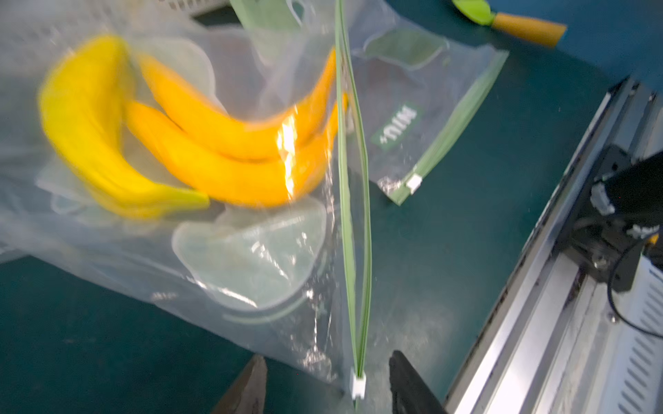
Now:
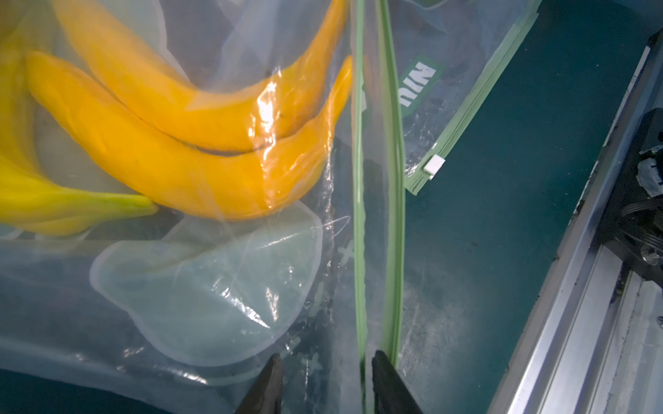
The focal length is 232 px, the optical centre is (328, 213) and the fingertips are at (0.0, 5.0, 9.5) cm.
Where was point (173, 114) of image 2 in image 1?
[222, 138]
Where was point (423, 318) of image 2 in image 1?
[403, 301]
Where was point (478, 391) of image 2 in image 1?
[448, 360]
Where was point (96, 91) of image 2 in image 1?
[171, 125]
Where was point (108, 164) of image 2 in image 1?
[180, 172]
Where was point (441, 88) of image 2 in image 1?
[421, 126]
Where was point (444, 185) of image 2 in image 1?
[424, 200]
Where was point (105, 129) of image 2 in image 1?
[179, 149]
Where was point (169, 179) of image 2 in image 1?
[222, 179]
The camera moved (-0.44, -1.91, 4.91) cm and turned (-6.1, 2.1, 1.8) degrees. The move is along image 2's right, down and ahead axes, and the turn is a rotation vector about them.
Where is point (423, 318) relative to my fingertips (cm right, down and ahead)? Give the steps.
In image 1: (403, 301)
Lens distortion: small
With the camera's turn undone = (403, 301) rotated by (6.1, -2.1, -1.8) degrees = (394, 271)
Parallax in y = 271 - 318 = -47 px
Pixels from centre = 271 - 213 = 58 px
Depth = (focal length * move down - pixels from centre * move ahead) / parallax = (232 * (-1.91) - 58 * 4.91) / (-47) = (-443.12 - 284.78) / (-47) = -727.9 / (-47) = 15.5 cm
Right of the camera ≈ 6.4 cm
Down from the camera ≈ 6.5 cm
From the fingertips = (right, down, depth) - fingertips = (6.4, 6.5, 15.5) - (0.0, 5.0, 9.5) = (6.4, 1.5, 6.0) cm
Between the fingers? no
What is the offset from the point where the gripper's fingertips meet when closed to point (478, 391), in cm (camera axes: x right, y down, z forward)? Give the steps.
In image 1: (448, 360)
Lens distortion: small
With the camera's turn undone = (448, 360) rotated by (6.1, -2.1, -1.8) degrees = (435, 322)
Parallax in y = 322 - 391 = -69 px
Pixels from centre = 322 - 213 = 109 px
Depth = (focal length * move down - pixels from centre * move ahead) / parallax = (232 * (-1.91) - 109 * 4.91) / (-69) = (-443.12 - 535.19) / (-69) = -978.31 / (-69) = 14.2 cm
Right of the camera ≈ 9.3 cm
Down from the camera ≈ 10.2 cm
From the fingertips = (right, down, depth) - fingertips = (9.3, 10.2, 14.2) - (0.0, 5.0, 9.5) = (9.3, 5.2, 4.7) cm
Between the fingers? no
